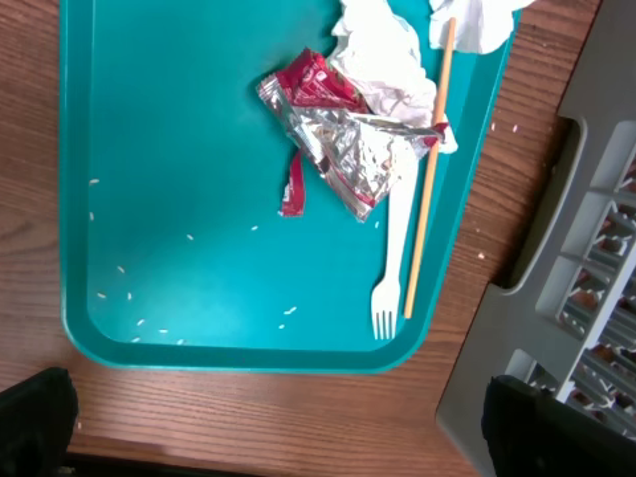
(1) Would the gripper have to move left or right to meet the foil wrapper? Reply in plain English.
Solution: Right for the foil wrapper.
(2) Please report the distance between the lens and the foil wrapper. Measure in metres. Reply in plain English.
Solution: About 0.296 m.
